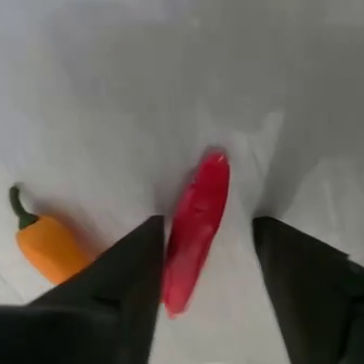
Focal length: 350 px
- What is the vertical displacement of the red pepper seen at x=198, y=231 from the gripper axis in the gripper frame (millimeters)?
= up by 7
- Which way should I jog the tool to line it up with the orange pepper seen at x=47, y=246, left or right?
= left
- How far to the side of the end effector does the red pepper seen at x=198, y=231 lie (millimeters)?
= left by 6
